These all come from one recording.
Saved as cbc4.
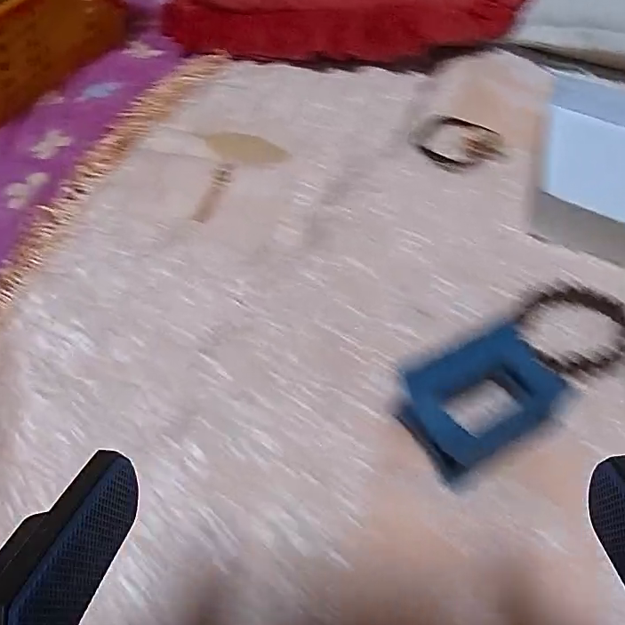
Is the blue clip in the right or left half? Right.
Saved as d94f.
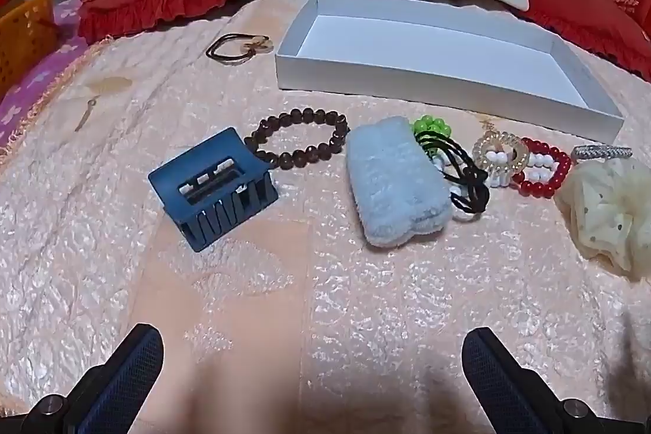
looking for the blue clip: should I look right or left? Left.
